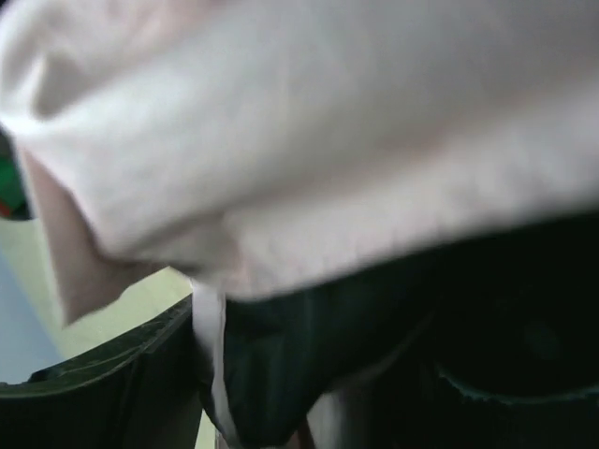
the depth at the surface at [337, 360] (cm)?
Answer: 8.0
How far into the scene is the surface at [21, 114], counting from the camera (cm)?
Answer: 5.4
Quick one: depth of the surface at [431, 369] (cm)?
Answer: 7.6
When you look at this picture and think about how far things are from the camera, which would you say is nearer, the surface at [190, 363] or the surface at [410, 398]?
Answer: surface at [410, 398]
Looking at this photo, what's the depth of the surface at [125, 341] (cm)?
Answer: 9.2
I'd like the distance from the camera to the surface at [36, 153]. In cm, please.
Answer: 5.8
